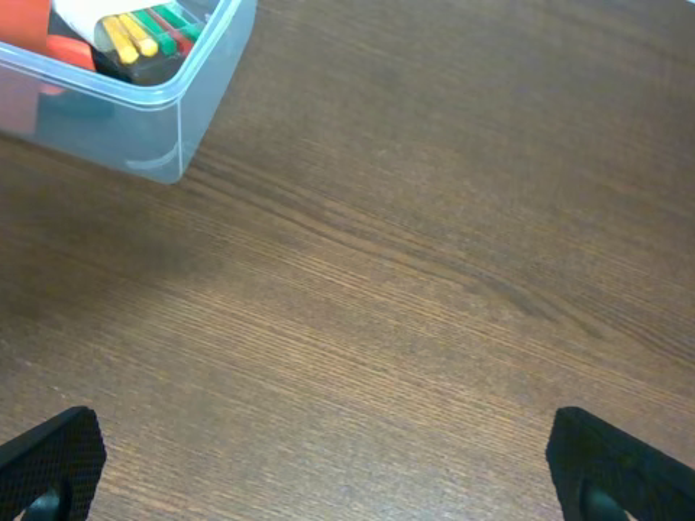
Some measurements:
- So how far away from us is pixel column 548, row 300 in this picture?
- 34 centimetres
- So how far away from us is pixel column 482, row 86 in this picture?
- 40 centimetres
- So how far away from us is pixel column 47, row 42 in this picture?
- 30 centimetres
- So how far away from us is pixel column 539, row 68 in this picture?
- 43 centimetres
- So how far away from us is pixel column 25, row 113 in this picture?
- 25 centimetres
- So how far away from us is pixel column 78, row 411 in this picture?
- 9 centimetres
